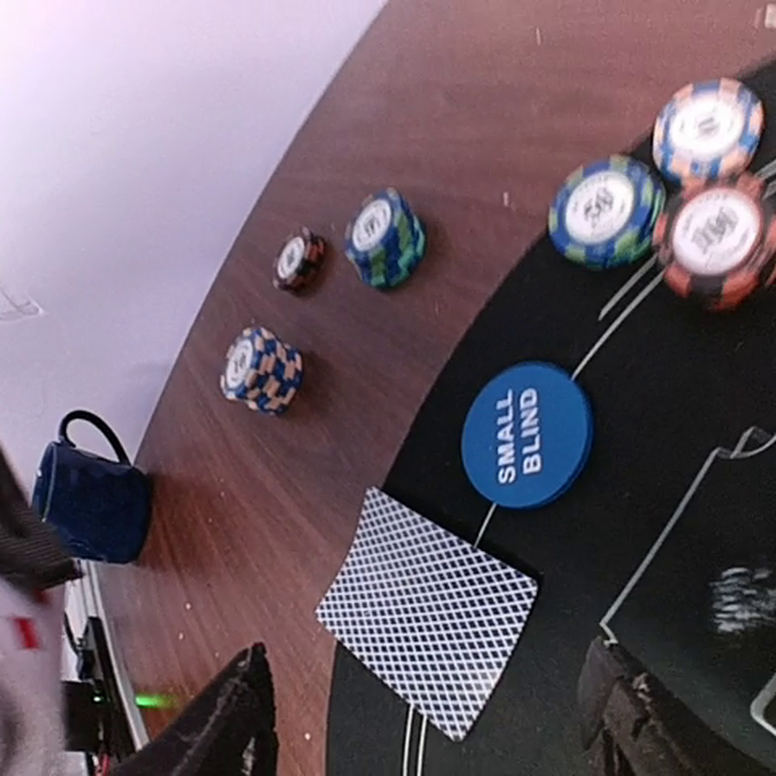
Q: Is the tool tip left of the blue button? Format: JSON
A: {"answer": true}
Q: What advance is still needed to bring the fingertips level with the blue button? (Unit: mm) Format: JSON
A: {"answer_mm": 90}
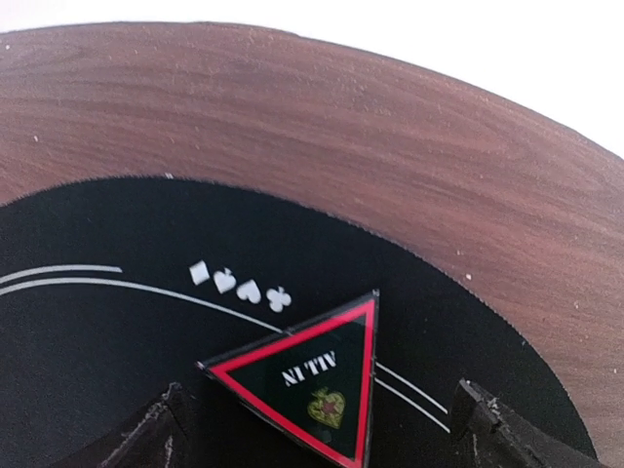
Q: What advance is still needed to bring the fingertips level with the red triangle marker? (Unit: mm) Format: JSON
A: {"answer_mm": 13}
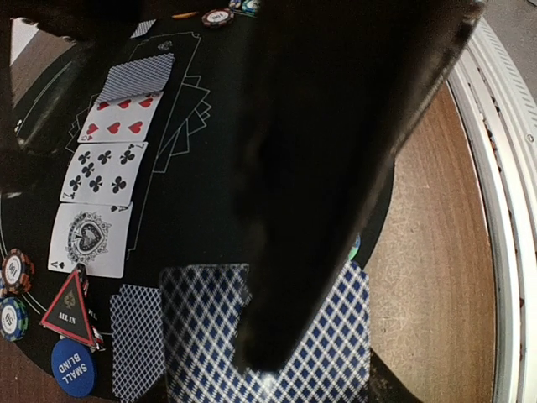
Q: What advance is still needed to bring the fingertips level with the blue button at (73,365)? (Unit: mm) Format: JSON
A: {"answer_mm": 29}
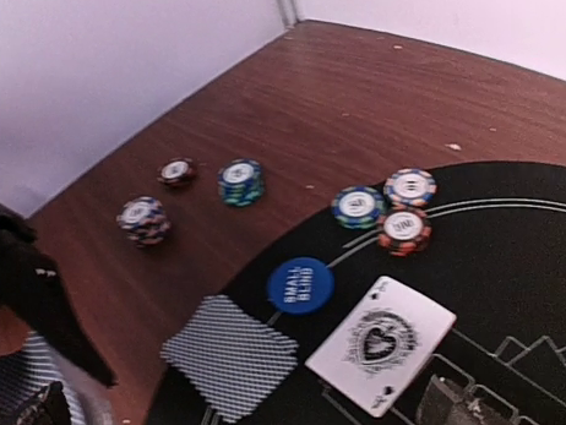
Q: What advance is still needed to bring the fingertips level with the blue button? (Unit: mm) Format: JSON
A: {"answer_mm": 182}
